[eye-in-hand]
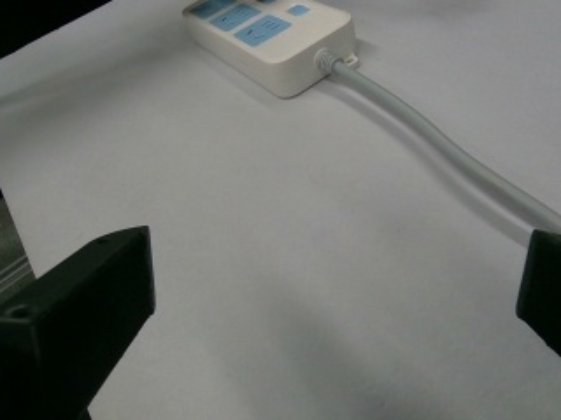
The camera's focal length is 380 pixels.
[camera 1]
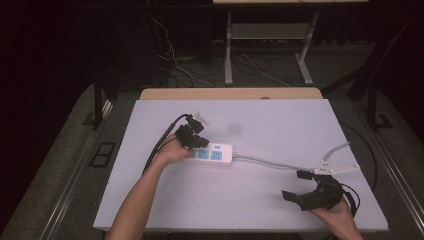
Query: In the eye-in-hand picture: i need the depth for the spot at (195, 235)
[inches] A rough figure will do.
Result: approximately 8 inches
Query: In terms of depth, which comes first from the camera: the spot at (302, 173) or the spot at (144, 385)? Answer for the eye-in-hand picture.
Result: the spot at (144, 385)
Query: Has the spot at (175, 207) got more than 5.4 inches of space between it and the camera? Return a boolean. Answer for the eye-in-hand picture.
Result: true
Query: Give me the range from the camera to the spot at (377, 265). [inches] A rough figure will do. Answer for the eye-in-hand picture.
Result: approximately 7 inches
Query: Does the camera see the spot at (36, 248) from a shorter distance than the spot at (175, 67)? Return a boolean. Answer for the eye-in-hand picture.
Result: true
